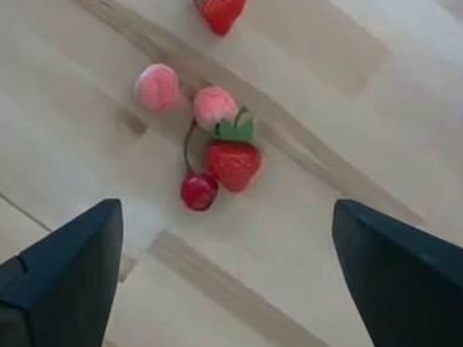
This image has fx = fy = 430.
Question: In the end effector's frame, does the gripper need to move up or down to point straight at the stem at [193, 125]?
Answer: Down.

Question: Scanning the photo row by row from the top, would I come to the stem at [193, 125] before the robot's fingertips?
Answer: Yes.

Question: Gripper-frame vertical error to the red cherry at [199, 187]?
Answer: Down by 2.1 inches.

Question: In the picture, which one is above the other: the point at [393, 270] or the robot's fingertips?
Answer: The robot's fingertips.

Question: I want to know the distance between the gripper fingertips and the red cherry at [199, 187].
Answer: 5.5 inches.

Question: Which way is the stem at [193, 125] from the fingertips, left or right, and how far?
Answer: Left by 0.6 inches.

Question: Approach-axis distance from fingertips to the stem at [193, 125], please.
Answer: 6.2 inches.

